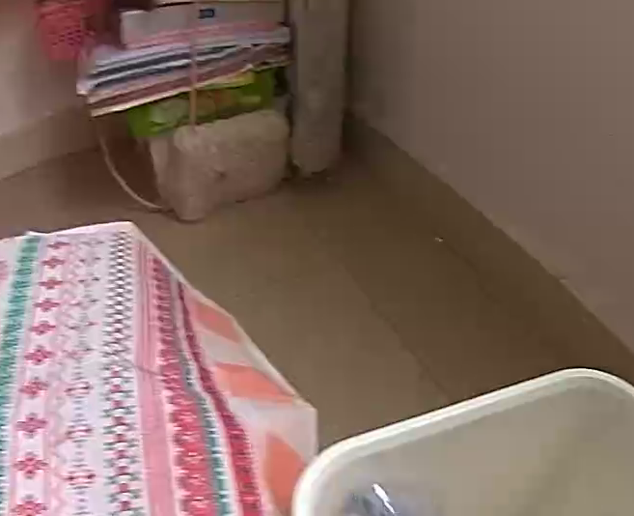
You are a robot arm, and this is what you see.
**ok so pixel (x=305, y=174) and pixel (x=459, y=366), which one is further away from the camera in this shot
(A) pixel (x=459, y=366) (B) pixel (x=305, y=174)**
B

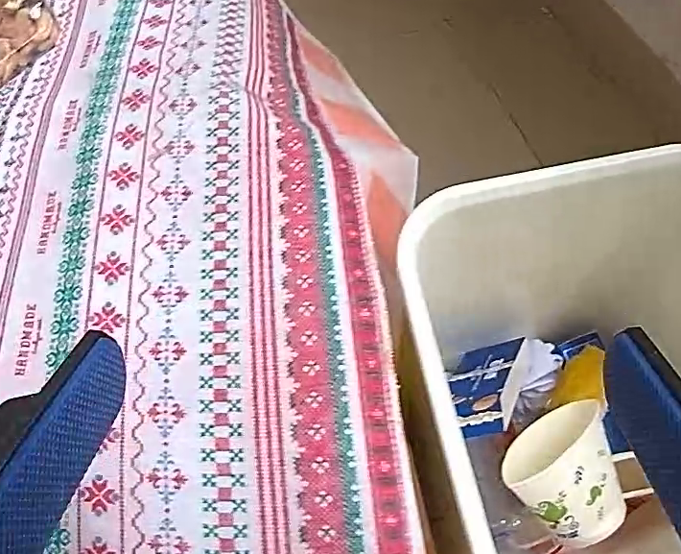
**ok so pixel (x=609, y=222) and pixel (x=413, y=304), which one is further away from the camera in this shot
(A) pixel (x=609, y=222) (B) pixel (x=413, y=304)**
A

